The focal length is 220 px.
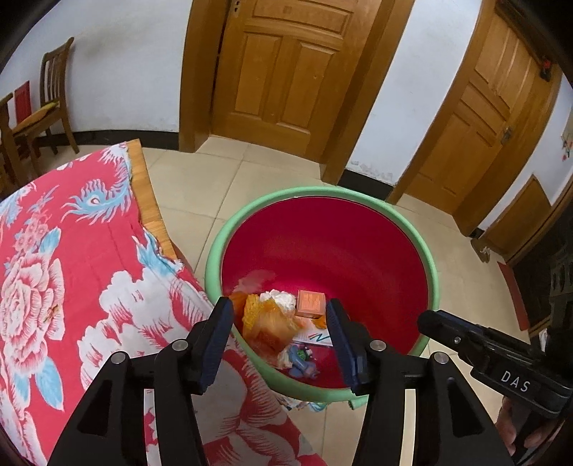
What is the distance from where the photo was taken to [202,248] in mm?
814

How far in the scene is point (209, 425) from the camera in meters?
0.089

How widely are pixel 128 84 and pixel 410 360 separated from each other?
1.550 metres

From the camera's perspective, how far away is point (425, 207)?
1461mm

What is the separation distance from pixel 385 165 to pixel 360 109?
381 mm

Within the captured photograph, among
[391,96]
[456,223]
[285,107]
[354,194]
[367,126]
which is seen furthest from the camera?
[456,223]

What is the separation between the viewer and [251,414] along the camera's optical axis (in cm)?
9.9

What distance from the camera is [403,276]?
0.255 metres

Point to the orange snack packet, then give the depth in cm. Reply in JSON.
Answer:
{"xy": [269, 328], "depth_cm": 33.4}

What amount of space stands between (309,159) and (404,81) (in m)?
0.815

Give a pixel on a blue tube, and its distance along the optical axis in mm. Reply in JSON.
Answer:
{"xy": [303, 362], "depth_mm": 350}

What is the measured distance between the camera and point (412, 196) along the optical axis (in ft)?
4.894

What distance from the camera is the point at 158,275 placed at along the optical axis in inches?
5.38

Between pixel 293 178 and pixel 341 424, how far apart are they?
3.897 feet

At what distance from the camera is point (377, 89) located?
79.4 centimetres

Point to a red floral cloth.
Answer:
(72, 269)

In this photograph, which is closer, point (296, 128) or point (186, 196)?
point (186, 196)

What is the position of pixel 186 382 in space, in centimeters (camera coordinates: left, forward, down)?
(3.2, 6.0, 4.7)

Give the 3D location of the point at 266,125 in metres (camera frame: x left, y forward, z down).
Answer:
(0.095, 1.257, -0.760)
